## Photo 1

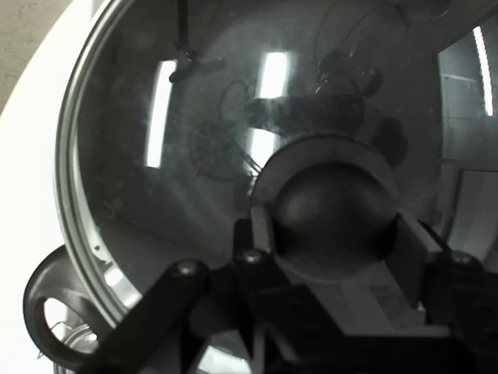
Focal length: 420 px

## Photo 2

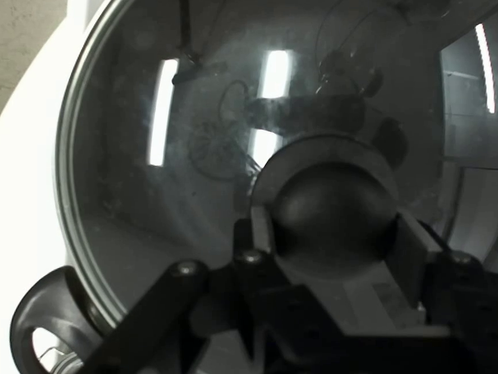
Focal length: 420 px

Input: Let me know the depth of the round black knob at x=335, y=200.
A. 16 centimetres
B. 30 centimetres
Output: A
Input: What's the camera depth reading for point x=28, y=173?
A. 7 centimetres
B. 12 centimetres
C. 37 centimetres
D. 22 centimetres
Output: C
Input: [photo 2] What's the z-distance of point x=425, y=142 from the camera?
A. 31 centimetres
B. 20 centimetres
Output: B
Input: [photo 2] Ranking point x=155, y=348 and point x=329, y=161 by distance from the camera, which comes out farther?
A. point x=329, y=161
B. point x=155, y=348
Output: A
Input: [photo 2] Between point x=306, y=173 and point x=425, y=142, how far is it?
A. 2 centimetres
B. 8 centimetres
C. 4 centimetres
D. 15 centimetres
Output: B
